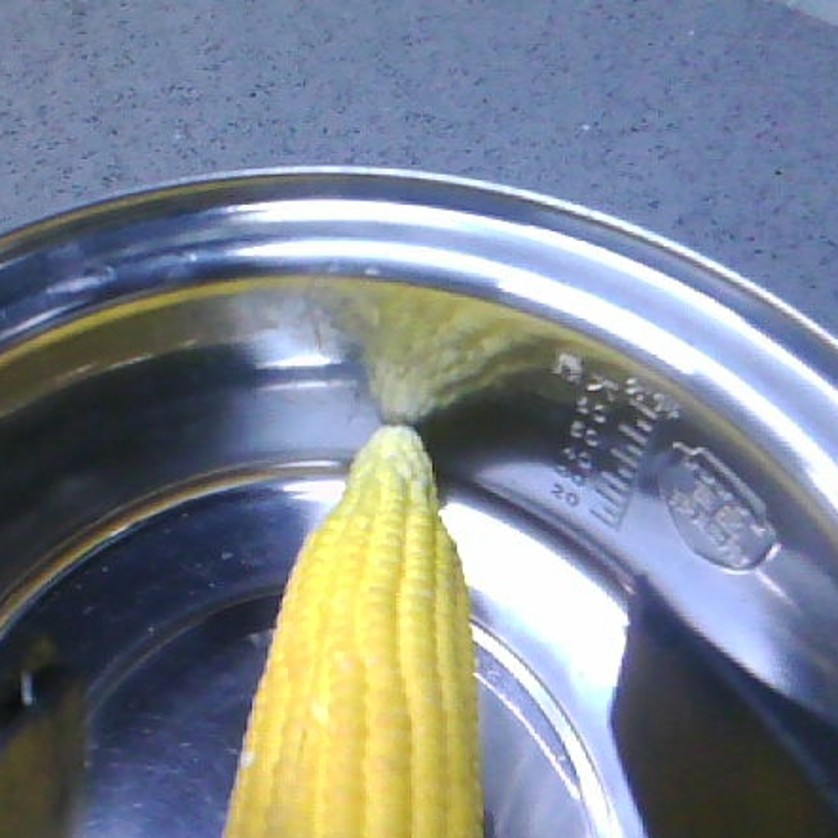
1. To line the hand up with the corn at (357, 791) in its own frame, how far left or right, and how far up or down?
right 0.2 cm, then down 2.2 cm
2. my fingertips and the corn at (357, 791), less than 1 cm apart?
no
